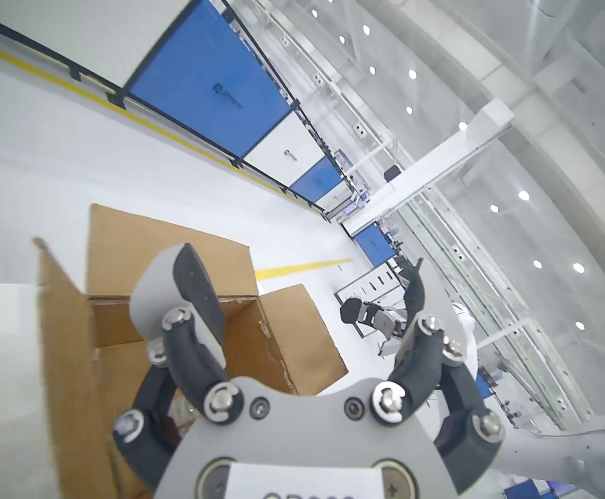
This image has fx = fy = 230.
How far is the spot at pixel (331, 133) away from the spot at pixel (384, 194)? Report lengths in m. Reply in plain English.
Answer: Just about 2.53 m.
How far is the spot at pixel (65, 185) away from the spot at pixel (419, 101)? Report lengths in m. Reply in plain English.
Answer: Just about 8.30 m.
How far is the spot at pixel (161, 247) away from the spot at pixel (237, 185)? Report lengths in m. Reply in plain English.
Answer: Just about 2.65 m.
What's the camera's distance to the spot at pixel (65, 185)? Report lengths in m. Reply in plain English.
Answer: The depth is 1.03 m.
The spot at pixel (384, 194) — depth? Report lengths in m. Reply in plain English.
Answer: 6.95 m, roughly.
